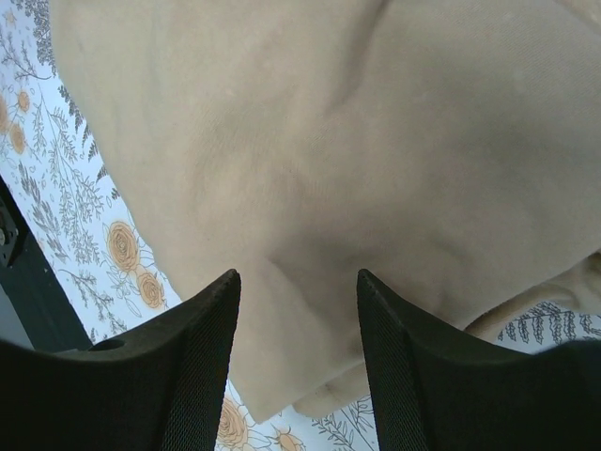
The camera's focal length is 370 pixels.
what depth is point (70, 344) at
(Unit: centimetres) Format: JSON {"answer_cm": 35.7}
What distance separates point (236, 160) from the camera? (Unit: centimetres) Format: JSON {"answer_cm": 17.1}
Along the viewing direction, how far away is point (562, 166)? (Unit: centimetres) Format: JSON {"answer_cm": 11.2}
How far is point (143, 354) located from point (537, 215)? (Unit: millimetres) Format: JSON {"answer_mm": 121}
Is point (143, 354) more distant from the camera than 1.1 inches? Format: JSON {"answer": true}
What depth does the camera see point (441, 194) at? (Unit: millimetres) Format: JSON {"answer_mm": 133}
